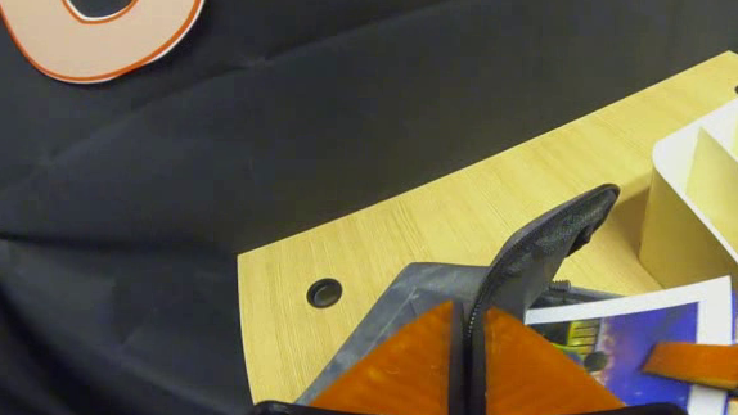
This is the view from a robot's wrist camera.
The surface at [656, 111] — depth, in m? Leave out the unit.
0.588
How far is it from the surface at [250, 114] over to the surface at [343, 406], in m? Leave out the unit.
0.448
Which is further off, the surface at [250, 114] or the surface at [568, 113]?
surface at [568, 113]
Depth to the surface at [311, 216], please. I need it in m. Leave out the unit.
0.647
